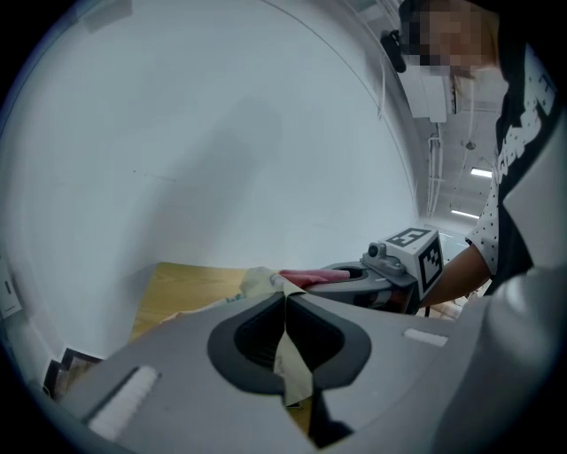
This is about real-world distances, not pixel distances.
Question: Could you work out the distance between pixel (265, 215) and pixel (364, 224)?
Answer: The real-world distance between pixel (265, 215) and pixel (364, 224) is approximately 84.2 centimeters.

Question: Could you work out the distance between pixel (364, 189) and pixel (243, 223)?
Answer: The real-world distance between pixel (364, 189) and pixel (243, 223) is approximately 85.3 centimeters.

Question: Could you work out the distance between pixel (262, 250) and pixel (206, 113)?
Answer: The real-world distance between pixel (262, 250) and pixel (206, 113) is approximately 50.6 centimeters.

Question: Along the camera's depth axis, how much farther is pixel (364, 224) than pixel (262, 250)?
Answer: The front-to-back separation from pixel (262, 250) back to pixel (364, 224) is 43.8 centimeters.

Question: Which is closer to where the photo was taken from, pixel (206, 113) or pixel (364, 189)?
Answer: In the depth comparison of pixel (206, 113) and pixel (364, 189), the closer one is pixel (206, 113).

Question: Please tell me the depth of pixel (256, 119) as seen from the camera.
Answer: The picture puts pixel (256, 119) at a depth of 38.4 centimeters.

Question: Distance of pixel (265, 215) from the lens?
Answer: The z-distance from the camera to pixel (265, 215) is 48.7 centimeters.

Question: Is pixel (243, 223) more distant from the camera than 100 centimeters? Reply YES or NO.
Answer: NO

